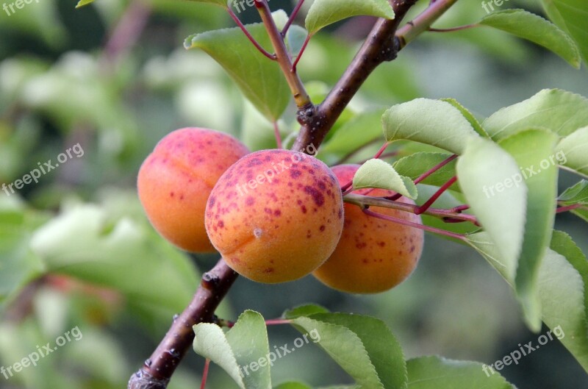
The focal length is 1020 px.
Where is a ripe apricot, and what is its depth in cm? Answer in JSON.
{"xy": [275, 215], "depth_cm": 36.1}
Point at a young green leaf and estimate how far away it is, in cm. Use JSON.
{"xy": [536, 211], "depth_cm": 30.8}
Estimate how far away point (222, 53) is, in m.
0.422
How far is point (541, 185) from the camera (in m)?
0.311
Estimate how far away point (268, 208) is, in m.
0.361
